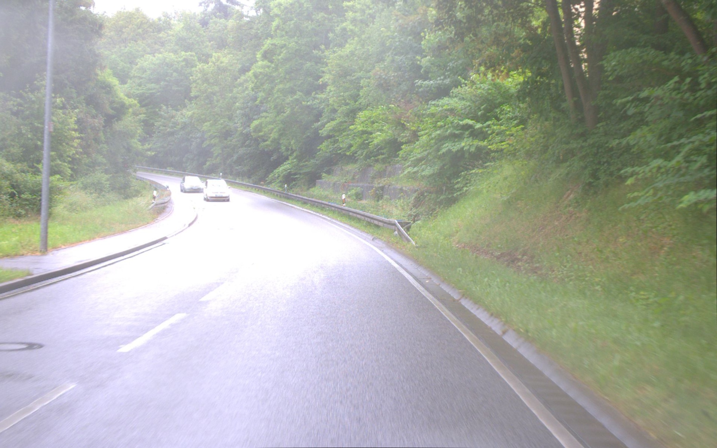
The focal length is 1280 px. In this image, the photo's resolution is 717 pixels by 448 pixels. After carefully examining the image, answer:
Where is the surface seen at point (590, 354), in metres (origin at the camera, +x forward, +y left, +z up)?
(10.81, -1.98, -1.14)

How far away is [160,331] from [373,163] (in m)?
57.8

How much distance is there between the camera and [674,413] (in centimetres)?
836

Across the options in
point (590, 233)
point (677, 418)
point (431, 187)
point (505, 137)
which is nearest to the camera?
point (677, 418)

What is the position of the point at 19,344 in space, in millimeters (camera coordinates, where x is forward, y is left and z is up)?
(12973, 3416, -1260)

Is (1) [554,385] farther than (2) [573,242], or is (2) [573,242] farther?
(2) [573,242]

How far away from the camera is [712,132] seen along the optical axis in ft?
68.4

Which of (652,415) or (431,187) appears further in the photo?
(431,187)

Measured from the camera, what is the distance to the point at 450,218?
138ft

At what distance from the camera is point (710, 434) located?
7.56m

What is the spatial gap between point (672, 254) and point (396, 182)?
37.4 meters

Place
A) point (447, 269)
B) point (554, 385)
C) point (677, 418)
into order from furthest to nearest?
point (447, 269), point (554, 385), point (677, 418)

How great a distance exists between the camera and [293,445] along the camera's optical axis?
26.0ft

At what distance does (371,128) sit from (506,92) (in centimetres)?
2759

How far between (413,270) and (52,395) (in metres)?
15.8

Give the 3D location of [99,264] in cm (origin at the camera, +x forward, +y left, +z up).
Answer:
(2603, 523, -90)

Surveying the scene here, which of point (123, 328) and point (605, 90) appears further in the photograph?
point (605, 90)

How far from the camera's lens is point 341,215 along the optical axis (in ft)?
216

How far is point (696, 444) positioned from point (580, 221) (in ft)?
67.9

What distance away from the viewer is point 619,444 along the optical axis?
805 centimetres

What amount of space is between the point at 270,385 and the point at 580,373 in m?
2.60

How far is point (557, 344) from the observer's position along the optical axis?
474 inches

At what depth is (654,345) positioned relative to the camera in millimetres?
11030
